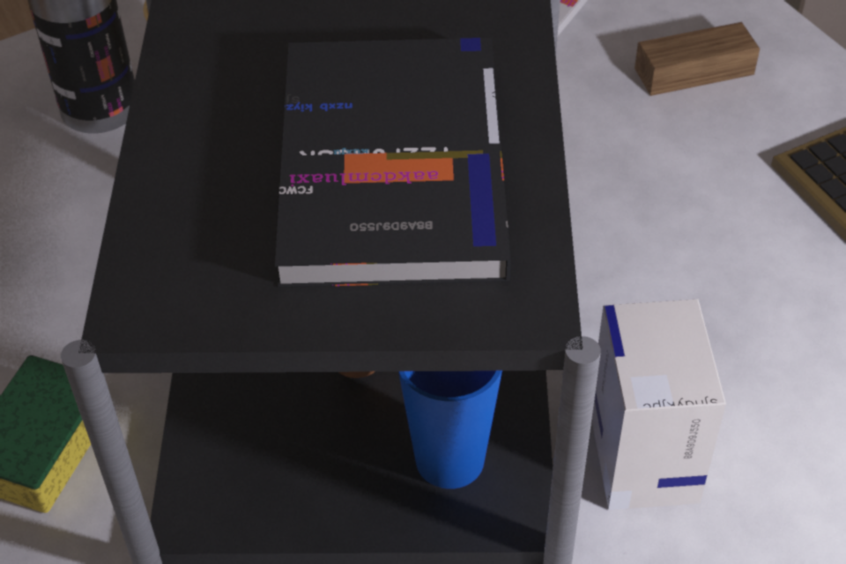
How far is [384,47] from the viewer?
2.845 ft

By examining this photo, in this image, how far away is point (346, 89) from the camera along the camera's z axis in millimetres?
842

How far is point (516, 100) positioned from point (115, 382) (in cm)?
37.0

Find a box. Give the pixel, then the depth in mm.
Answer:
(656,404), 848 mm

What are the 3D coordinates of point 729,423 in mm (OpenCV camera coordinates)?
(216, 100, 979)

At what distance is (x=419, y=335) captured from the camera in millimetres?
740

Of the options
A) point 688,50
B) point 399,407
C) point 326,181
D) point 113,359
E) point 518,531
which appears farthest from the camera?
point 688,50

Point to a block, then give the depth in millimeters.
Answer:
[696,58], 1187 millimeters

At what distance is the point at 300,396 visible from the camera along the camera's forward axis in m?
0.978

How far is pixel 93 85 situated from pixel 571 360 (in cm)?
57.9

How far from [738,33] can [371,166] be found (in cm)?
53.2

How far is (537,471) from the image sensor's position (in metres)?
0.934

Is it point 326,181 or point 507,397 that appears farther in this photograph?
point 507,397

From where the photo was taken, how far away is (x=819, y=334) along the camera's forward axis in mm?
1029

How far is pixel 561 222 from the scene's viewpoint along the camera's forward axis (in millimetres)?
792

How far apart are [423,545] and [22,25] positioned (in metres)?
2.111

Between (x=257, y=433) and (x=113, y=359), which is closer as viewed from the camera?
(x=113, y=359)

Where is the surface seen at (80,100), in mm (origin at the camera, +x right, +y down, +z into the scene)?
(-285, -152, 1153)

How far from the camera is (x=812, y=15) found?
2.265m
